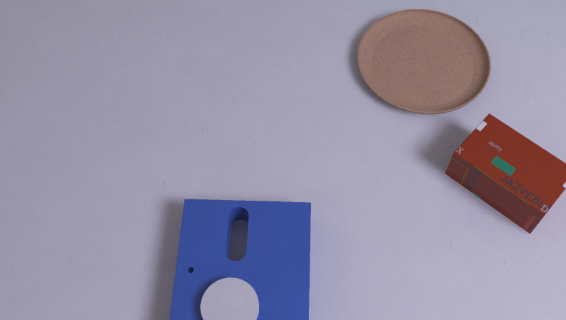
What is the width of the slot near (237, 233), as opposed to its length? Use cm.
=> 1.9 cm.
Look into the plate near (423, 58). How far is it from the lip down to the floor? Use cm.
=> 1.0 cm.
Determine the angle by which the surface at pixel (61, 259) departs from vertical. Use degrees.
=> 90 deg.
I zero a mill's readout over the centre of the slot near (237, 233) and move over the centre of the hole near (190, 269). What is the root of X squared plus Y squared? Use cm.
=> 5.4 cm.
